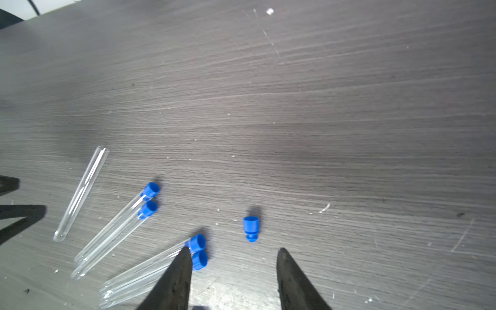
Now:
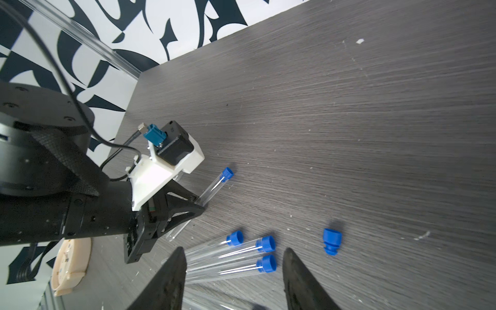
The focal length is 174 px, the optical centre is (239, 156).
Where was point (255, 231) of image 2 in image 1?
[184, 233]
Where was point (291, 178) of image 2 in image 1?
[215, 169]
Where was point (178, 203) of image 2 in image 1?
moved
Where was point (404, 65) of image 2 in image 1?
[308, 43]
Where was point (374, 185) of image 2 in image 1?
[288, 167]
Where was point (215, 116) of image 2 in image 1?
[119, 100]
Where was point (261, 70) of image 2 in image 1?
[170, 40]
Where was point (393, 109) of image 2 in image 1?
[301, 89]
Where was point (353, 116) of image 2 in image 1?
[268, 98]
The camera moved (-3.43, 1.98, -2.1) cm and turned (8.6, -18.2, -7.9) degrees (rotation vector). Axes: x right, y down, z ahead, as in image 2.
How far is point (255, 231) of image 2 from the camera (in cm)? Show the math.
Match in image 1: (184, 233)
Lens distortion: small, but non-square pixels can throw off triangulation
Depth by eye ≈ 22.8 cm
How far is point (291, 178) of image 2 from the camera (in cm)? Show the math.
Match in image 1: (215, 169)
Lens distortion: small
Without the rotation = (215, 169) rotated by (-8.6, 18.2, 7.9) degrees = (267, 196)
Disparity in x = 267 - 291 = -24 px
Pixels from centre = 267 - 239 = 28 px
Depth = (focal length × move right - pixels from centre × move ahead) / disparity = (174 × (-3.43) - 28 × (-2.1)) / (-24) = (-596.82 - (-58.8)) / (-24) = -538.02 / (-24) = 22.4 cm
